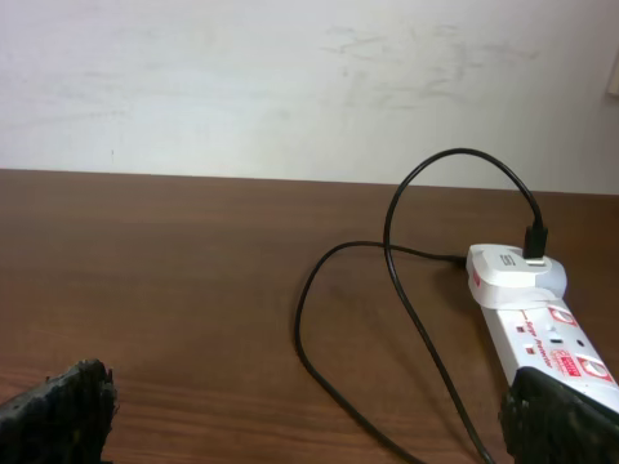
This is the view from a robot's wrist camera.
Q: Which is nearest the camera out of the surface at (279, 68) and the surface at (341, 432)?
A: the surface at (341, 432)
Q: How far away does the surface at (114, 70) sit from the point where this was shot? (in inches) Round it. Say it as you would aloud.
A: twenty-three inches
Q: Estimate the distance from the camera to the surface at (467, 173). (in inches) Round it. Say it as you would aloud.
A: twenty-four inches
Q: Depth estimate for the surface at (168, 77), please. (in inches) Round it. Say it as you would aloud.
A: twenty-three inches
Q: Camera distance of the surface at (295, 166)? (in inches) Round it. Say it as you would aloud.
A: twenty-four inches
